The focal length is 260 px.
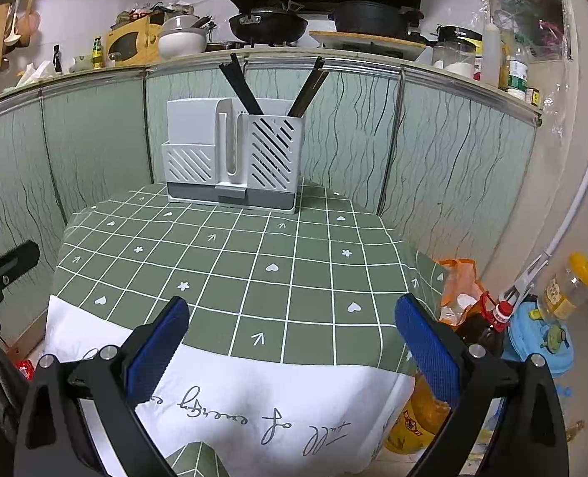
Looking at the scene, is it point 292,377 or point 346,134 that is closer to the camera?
point 292,377

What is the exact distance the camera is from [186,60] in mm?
651

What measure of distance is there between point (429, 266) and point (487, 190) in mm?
437

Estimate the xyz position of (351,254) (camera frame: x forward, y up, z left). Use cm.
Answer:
(35.1, -2.3, -8.0)

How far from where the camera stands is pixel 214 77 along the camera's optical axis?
665 millimetres

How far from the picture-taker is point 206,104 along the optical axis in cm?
35.5

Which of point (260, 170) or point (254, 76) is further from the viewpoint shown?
point (254, 76)

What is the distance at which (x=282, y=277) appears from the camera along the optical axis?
304mm

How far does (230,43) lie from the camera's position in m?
0.920

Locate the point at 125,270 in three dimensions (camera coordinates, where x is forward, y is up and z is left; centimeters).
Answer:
(27.9, -4.4, 21.7)

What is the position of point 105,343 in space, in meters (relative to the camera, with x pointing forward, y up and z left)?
(0.191, -0.108, 0.189)

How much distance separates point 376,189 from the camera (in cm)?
70.6

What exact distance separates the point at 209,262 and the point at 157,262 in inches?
2.84

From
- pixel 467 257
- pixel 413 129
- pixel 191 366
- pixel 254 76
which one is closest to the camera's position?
pixel 191 366

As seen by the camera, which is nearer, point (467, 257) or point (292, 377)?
point (292, 377)

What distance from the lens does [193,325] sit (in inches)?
9.20

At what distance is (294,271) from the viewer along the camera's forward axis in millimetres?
315

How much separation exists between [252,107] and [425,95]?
0.466 metres

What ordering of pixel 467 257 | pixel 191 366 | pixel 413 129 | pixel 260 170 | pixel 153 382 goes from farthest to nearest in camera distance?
pixel 467 257 > pixel 413 129 > pixel 260 170 > pixel 191 366 > pixel 153 382

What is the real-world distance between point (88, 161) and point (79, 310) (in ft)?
2.270

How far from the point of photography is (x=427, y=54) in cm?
79.0

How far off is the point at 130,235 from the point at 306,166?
53.4cm

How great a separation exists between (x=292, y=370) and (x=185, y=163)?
0.356m
